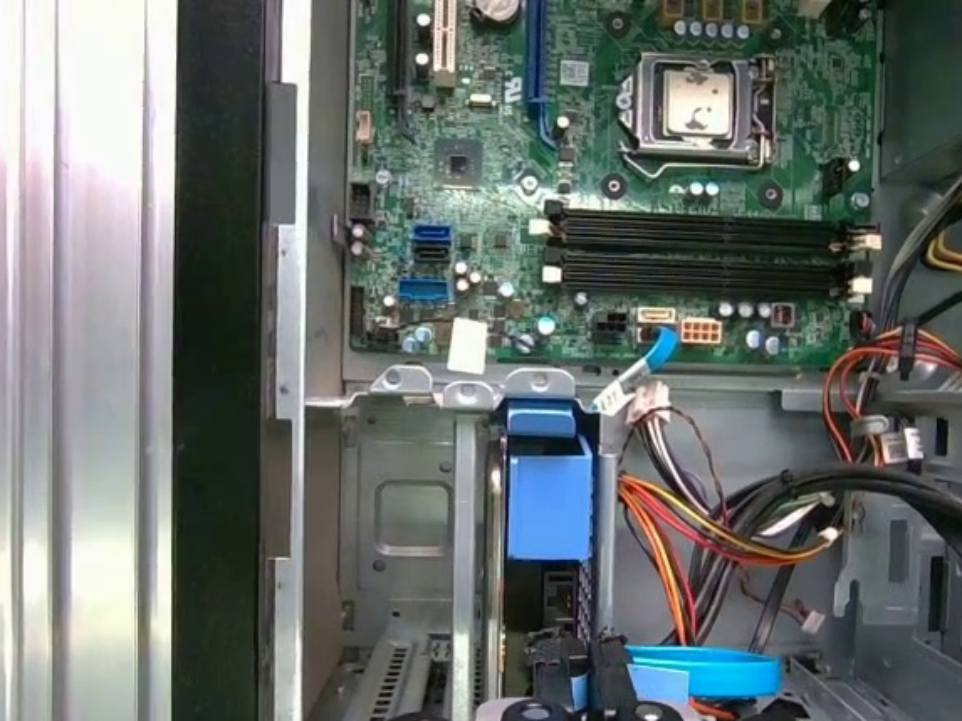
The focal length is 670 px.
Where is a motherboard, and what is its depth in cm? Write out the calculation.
Location: (588, 175)
Edges: (350, 184), (872, 184)
Span in the image = 872 − 350 = 522 px
Actual span ≈ 24.7 cm
Distance from the camera = focal length × actual span / span in the image = 670 × 24.7 / 522 = 31.7 cm
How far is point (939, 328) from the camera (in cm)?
33.1
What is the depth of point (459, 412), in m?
0.17
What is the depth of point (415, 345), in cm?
29.8
